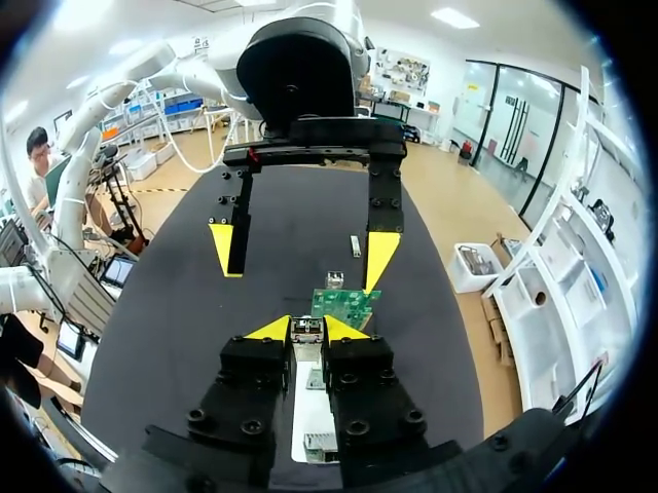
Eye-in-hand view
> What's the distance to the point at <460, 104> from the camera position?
about 304.1 centimeters
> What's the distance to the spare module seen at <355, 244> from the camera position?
about 44.2 centimeters
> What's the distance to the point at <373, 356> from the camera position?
about 6.8 centimeters
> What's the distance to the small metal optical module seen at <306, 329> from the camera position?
about 10.4 centimeters
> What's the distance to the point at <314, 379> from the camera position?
about 20.4 centimeters
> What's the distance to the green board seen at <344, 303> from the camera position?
about 21.3 centimeters
